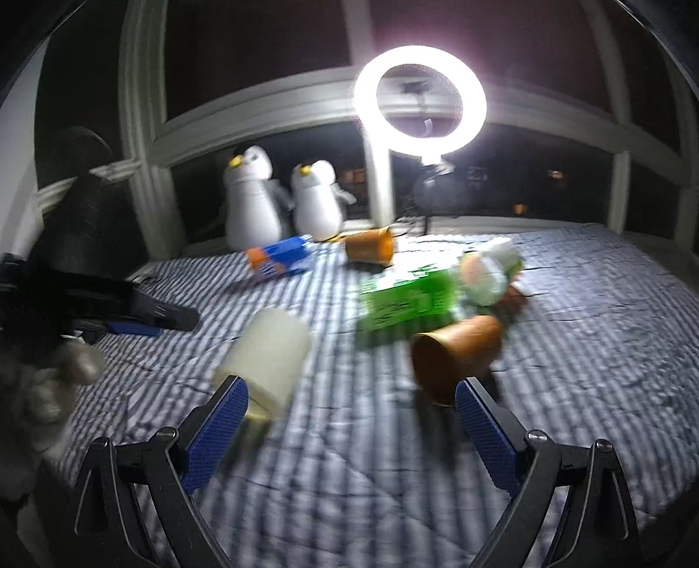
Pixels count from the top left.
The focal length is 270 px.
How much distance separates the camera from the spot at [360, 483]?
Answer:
182 millimetres
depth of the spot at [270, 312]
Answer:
259 millimetres
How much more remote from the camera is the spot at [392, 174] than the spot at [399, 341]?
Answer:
332 millimetres
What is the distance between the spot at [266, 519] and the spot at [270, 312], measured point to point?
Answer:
192 millimetres
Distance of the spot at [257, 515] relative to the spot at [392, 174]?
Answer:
741 millimetres
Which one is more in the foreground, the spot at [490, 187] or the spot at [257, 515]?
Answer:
The spot at [257, 515]
